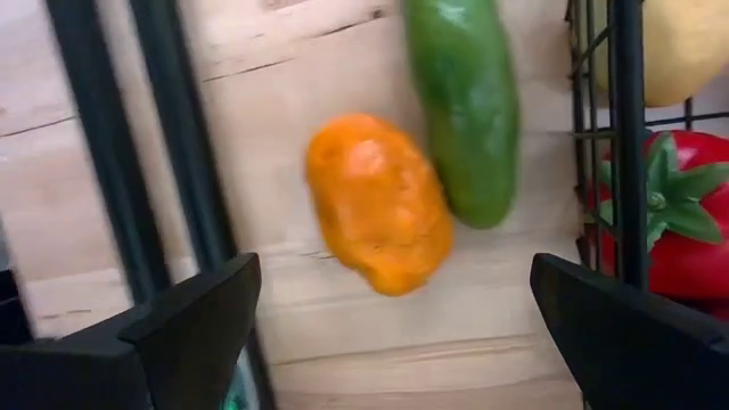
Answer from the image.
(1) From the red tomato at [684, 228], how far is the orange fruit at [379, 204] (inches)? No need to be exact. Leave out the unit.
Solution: 5
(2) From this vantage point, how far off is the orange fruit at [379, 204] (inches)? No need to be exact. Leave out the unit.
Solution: 6
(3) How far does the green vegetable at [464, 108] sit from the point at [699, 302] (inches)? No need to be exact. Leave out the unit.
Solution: 5
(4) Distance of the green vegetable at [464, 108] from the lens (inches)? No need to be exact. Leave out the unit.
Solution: 6
